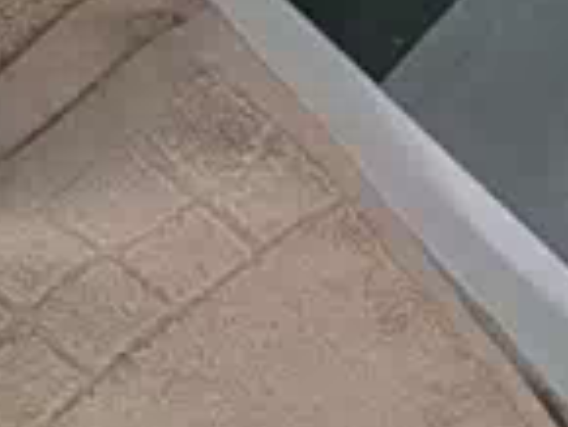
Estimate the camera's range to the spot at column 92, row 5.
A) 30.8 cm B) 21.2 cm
B

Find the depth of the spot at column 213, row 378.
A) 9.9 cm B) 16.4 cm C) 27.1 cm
C

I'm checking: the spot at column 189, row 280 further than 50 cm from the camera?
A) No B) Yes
A

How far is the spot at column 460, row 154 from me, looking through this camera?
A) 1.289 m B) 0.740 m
A

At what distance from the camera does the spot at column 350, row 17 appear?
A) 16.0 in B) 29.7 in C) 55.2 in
B

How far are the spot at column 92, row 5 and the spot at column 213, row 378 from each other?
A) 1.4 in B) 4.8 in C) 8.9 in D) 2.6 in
B

